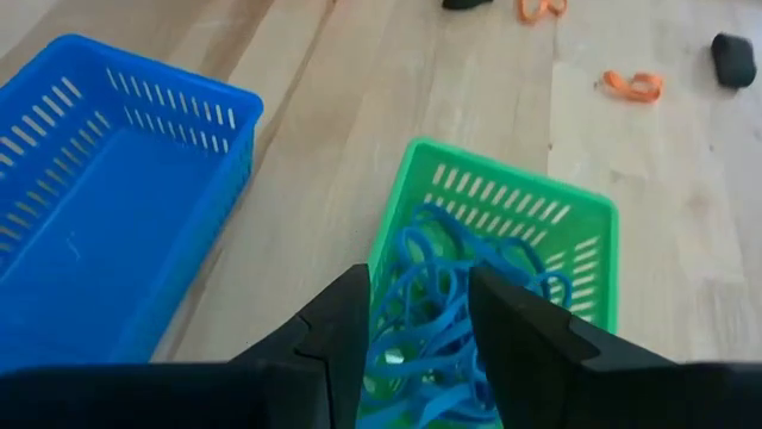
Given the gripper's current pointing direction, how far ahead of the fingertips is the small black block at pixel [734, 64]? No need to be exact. about 26 cm
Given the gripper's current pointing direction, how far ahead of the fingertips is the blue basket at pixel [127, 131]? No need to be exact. about 14 cm
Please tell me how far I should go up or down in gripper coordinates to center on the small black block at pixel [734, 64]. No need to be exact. up 6 cm
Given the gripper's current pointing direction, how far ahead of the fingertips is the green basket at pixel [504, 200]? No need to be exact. about 11 cm
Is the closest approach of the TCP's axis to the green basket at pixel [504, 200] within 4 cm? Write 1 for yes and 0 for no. 0
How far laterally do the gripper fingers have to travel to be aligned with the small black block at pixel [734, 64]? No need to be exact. right 29 cm
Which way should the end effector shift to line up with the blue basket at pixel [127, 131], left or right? left
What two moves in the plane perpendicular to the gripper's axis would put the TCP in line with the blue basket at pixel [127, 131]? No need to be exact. left 17 cm, then up 2 cm
